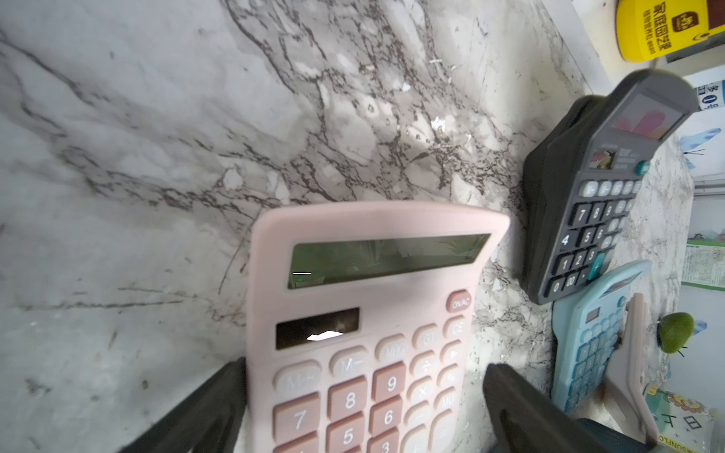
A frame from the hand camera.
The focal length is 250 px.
<question>Less than 0.066 meters between the lens and the pale pink plastic desk calculator located at x=364, y=306? (Y/N)</question>
<answer>N</answer>
<question>What's the z-distance of the spot at pixel x=77, y=221 from the camera? A rough figure will do.</question>
<answer>About 0.08 meters.</answer>
<question>Report the depth value at the spot at pixel x=648, y=158. A rough figure will do.</question>
<answer>I'd estimate 0.20 meters.</answer>
<question>Give me the range from the camera to the spot at pixel x=106, y=79. A rough figure will do.</question>
<answer>Close to 0.08 meters.</answer>
<question>So how far is the pale pink plastic desk calculator located at x=364, y=306 from the spot at pixel x=88, y=310? A rough figure will do.</question>
<answer>The distance is about 0.09 meters.</answer>
<question>Depth of the spot at pixel x=254, y=93 from the viewer? A rough figure will do.</question>
<answer>That's 0.10 meters.</answer>
<question>From this vantage point, how far off is the spot at pixel x=256, y=101? A rough figure will do.</question>
<answer>0.10 meters, roughly.</answer>
<question>depth from camera for the spot at pixel x=77, y=375
A rough figure will do.</question>
<answer>Its depth is about 0.08 meters.</answer>
